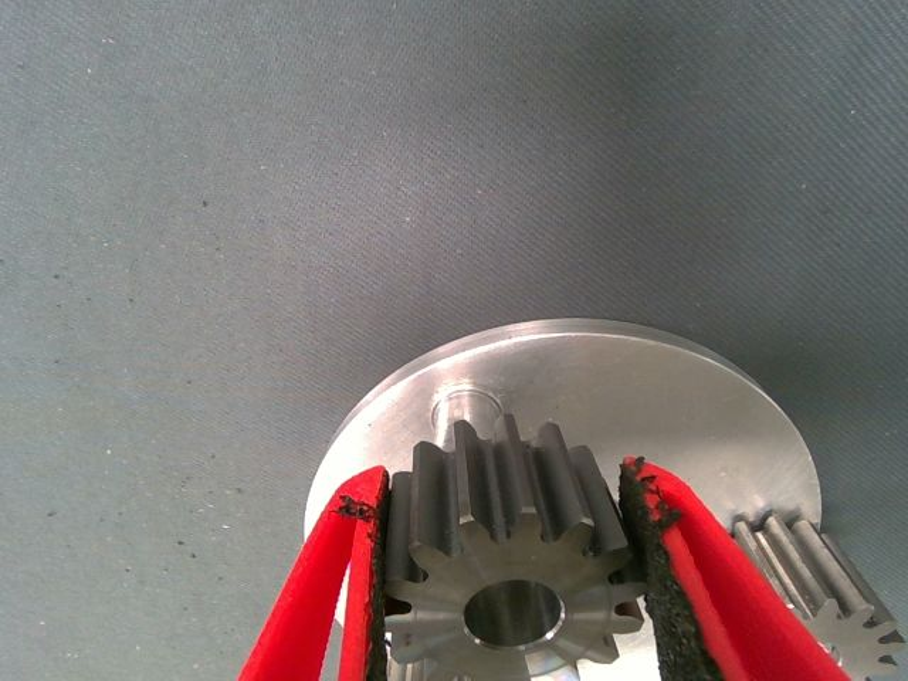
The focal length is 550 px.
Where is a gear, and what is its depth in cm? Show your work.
Pixel: (508, 559)
Edges: (386, 548), (627, 548)
Apparent span = 627 − 386 = 241 px
True span ≈ 3.6 cm
Depth = focal length × true span / apparent span = 550 × 3.6 / 241 = 8.2 cm
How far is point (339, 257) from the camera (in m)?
0.11
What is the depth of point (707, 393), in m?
0.13
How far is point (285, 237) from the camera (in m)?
0.11
